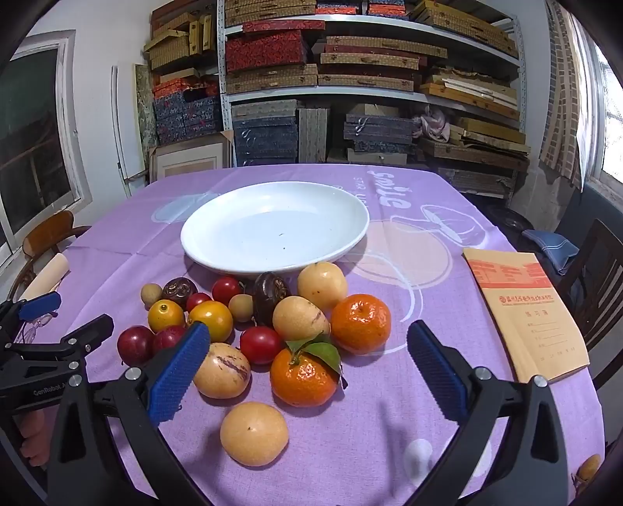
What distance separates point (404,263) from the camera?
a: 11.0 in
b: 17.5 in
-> a
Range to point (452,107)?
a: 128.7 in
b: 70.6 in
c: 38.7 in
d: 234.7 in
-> c
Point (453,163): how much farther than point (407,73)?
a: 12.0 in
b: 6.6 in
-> b
